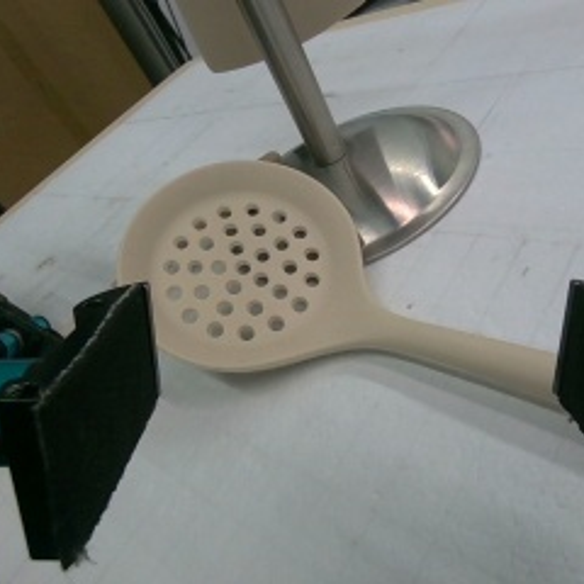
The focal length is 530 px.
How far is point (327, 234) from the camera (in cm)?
23.1
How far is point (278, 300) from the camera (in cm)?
22.2
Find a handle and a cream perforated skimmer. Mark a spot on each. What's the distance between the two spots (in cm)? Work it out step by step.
Handle: pixel (514, 368), depth ≈ 15.6 cm
Cream perforated skimmer: pixel (242, 239), depth ≈ 23.5 cm
Gap in the image plane ≈ 10.0 cm
Depth gap = 23.5 − 15.6 = 7.9 cm
Total distance = √(gap in the image plane² + depth gap²) = √(10.0² + 7.9²) = 12.7 cm
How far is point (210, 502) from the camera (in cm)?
18.0
